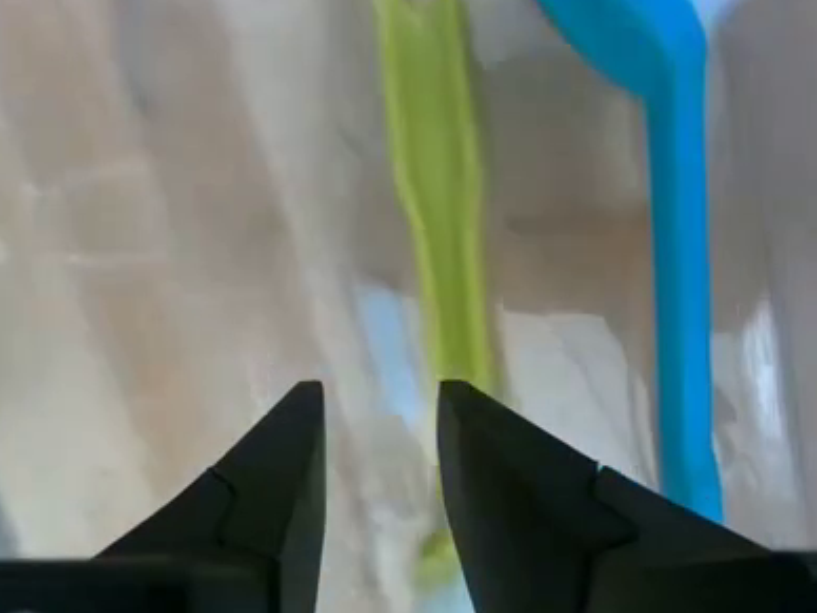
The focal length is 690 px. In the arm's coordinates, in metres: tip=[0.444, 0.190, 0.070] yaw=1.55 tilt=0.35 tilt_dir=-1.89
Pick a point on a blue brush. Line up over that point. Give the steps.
Blue brush: pixel (660, 161)
Spot straight below the gripper: (468, 306)
Gap right in the image ≈ 0.040 m
Gap up in the image ≈ 0.038 m
Image right, in the arm's axes = (cos(yaw), sin(yaw)) = (cos(1.55), sin(1.55)) = (0.021, 1.000)
Image up, in the arm's axes = (-sin(yaw), cos(yaw)) = (-1.000, 0.021)
Move = gap right * image right + gap up * image up = 0.040 * (0.021, 1.000) + 0.038 * (-1.000, 0.021) = (-0.037, 0.041) m
Goal = tip + move = (0.444, 0.190) + (-0.037, 0.041) = (0.407, 0.231) m
Distance to move = sqrt((-0.037)^2 + 0.041^2) = 0.055 m
Lined up before the move (within 0.02 m)? 0.055 >= 0.02, so no
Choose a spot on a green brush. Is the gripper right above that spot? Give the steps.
Green brush: pixel (430, 203)
Spot straight below the gripper: (468, 306)
Gap right in the image ≈ -0.011 m
Gap up in the image ≈ 0.026 m
Image right, in the arm's axes = (cos(yaw), sin(yaw)) = (cos(1.55), sin(1.55)) = (0.021, 1.000)
Image up, in the arm's axes = (-sin(yaw), cos(yaw)) = (-1.000, 0.021)
Move = gap right * image right + gap up * image up = -0.011 * (0.021, 1.000) + 0.026 * (-1.000, 0.021) = (-0.026, -0.010) m
Goal = tip + move = (0.444, 0.190) + (-0.026, -0.010) = (0.418, 0.180) m
Distance to move = sqrt((-0.026)^2 + (-0.010)^2) = 0.028 m
Lined up (within 0.02 m)? 0.028 >= 0.02, so no
